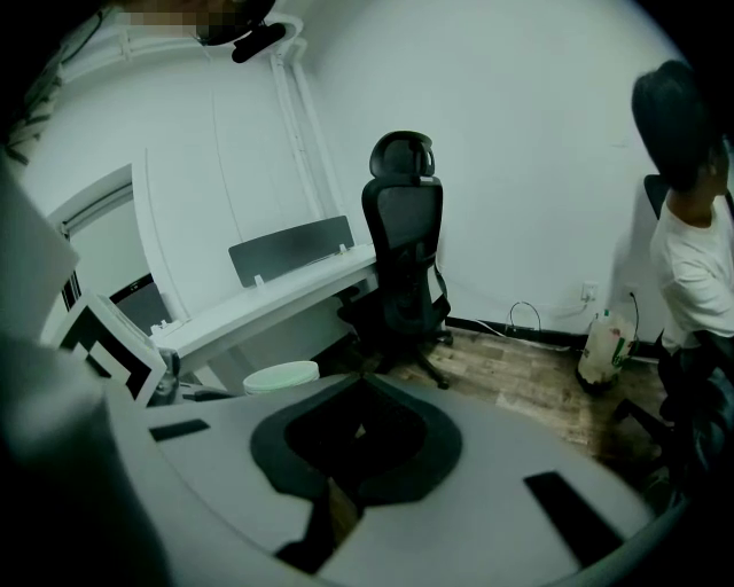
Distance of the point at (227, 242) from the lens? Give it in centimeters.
85.1 centimeters
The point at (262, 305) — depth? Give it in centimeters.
42.5 centimeters
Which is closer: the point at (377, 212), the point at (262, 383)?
the point at (262, 383)
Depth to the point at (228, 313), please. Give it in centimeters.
45.7 centimeters
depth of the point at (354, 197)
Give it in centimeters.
123.9 centimeters
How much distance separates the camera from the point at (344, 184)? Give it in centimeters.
123.3 centimeters
